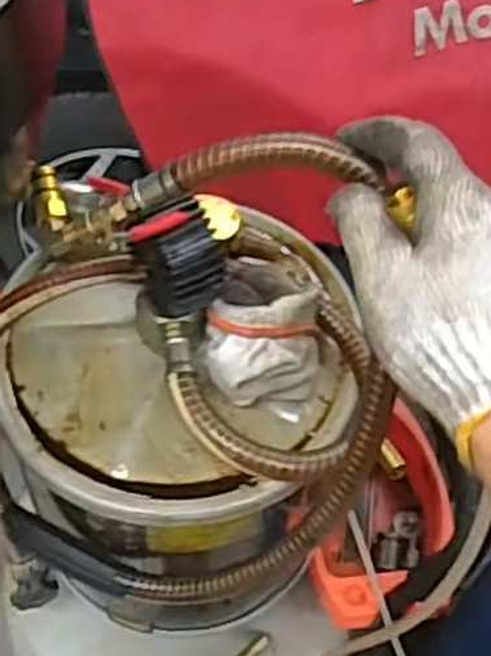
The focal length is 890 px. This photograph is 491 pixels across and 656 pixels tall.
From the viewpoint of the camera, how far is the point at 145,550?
0.565 metres

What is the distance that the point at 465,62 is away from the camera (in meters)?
1.010

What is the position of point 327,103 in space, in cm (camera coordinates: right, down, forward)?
(8.9, -24.8, 100.4)

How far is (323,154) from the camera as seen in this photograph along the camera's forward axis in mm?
441

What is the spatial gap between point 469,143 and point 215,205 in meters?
0.530

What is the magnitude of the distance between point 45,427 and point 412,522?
45.5 centimetres

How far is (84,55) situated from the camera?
106.3 cm

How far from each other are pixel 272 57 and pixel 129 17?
167 millimetres

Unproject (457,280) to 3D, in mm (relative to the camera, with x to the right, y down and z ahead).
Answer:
(89, -20, 385)

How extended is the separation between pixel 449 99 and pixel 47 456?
0.682 meters

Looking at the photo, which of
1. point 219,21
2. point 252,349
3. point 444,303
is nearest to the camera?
point 444,303

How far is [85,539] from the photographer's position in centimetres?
57.8

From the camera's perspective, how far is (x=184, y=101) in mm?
1030

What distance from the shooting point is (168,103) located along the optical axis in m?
1.033

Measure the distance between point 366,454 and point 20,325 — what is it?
24.4 centimetres

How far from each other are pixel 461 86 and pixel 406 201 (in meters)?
0.648

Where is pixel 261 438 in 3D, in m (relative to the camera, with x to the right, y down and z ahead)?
(0.010, 0.069, 0.553)

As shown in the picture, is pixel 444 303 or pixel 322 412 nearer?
pixel 444 303

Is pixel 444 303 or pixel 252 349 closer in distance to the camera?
pixel 444 303

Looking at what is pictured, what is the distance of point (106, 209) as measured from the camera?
0.476 m

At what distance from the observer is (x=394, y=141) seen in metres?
0.422

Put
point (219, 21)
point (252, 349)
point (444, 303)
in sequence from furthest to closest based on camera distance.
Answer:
1. point (219, 21)
2. point (252, 349)
3. point (444, 303)

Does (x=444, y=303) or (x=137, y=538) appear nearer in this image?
(x=444, y=303)
